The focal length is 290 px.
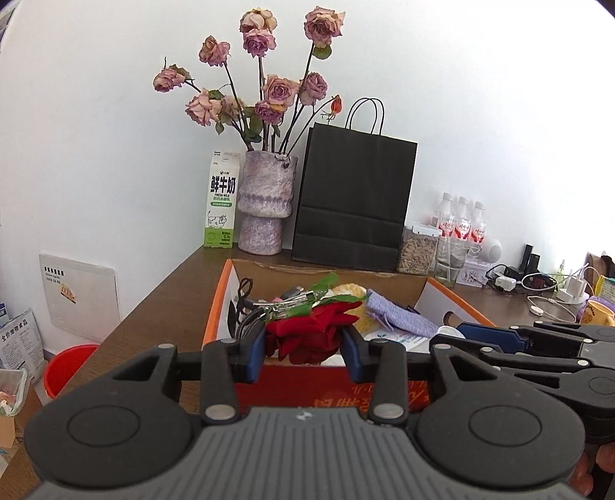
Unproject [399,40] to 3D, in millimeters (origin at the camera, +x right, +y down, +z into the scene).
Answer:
(274, -632, 627)

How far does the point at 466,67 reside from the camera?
64.4 centimetres

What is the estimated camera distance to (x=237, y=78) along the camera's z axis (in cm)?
65.8

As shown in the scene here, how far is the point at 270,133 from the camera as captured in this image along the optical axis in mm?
588

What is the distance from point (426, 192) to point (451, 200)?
3.03 inches

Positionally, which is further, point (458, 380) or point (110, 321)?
point (110, 321)

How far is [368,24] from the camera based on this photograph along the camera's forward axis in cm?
61.3

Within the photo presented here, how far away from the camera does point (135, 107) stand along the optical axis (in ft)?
2.168

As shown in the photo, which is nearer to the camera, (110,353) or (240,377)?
(240,377)

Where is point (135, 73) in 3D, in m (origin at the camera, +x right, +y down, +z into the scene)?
(-0.520, -0.563, 0.627)

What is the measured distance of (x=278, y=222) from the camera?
2.220 feet

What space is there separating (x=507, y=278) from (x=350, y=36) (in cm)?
83.7

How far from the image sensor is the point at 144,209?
2.450 feet

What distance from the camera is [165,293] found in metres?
0.415

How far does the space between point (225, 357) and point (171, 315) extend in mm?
317

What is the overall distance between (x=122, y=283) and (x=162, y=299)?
56.5 cm

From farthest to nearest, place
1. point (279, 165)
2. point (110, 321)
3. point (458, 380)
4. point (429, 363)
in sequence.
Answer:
point (110, 321) → point (279, 165) → point (429, 363) → point (458, 380)

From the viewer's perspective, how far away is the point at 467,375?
0.261 ft

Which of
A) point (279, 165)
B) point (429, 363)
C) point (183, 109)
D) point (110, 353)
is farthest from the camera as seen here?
point (183, 109)

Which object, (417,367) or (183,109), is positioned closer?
(417,367)

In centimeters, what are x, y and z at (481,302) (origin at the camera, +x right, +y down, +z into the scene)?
(41.3, 10.5, 57.8)

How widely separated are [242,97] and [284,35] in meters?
0.221

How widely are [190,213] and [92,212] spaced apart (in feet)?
1.231
